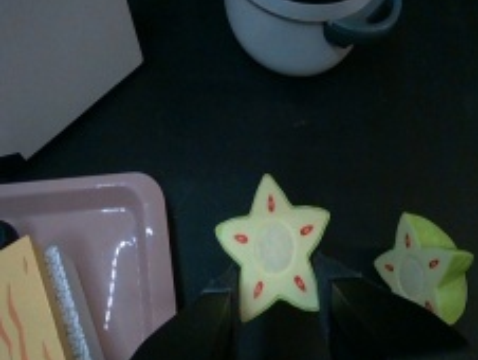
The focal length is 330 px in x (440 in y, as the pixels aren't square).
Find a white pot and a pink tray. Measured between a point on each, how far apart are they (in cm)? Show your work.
White pot: pixel (307, 3), depth ≈ 19.9 cm
Pink tray: pixel (94, 214), depth ≈ 20.3 cm
Offset in the image plane ≈ 16.3 cm
Depth offset = 20.3 - 19.9 = 0.4 cm
Distance = sqrt(offset in the image plane^2 + depth offset^2) = sqrt(16.3^2 + 0.4^2) = 16.3 cm
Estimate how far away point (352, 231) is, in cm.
21.4
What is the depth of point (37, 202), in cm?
19.6
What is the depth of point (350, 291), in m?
0.11
